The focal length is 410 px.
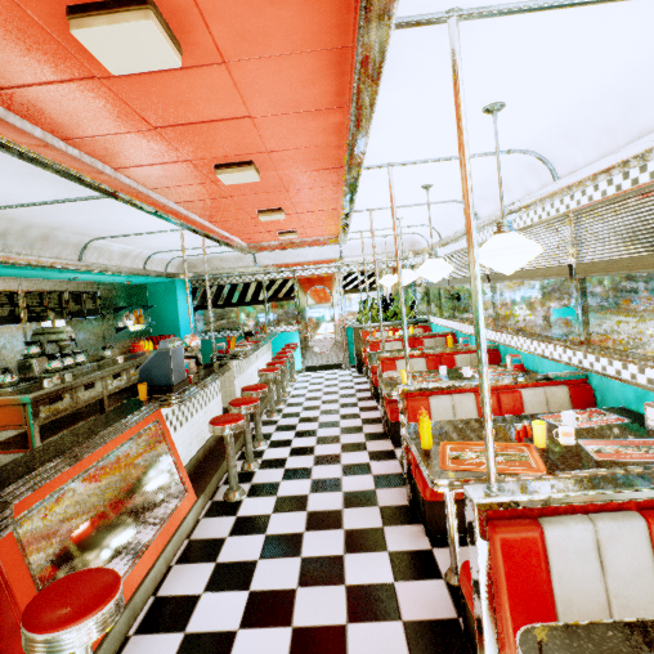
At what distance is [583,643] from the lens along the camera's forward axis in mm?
1282

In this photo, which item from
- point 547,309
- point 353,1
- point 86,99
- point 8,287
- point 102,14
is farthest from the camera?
point 8,287

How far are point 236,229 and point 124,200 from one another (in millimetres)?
3289

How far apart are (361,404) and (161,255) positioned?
4.89m

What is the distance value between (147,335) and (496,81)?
9140 millimetres

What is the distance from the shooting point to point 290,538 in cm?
353

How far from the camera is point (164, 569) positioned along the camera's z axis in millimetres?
3201

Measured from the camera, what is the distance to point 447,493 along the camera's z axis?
2843mm

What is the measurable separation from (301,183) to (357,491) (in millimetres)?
3268

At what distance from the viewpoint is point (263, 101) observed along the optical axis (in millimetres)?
2465

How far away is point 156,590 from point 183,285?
26.7ft

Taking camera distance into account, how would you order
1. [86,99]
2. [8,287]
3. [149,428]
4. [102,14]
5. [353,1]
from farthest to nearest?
[8,287] → [149,428] → [86,99] → [353,1] → [102,14]

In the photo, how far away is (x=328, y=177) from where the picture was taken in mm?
4275

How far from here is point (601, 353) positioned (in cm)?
347

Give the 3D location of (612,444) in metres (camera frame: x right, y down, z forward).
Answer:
(1.74, 0.71, 2.63)

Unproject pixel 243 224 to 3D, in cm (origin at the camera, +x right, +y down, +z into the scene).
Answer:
(-134, -165, 647)

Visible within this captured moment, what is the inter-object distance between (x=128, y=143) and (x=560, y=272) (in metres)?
3.86

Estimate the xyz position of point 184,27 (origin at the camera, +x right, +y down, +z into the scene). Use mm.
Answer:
(-630, -1323, 1725)

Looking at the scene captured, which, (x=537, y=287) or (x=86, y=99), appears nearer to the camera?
(x=86, y=99)

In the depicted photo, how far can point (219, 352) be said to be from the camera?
6.94 metres

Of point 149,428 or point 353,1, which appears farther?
point 149,428

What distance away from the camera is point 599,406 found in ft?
11.9

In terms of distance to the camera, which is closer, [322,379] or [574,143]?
[574,143]
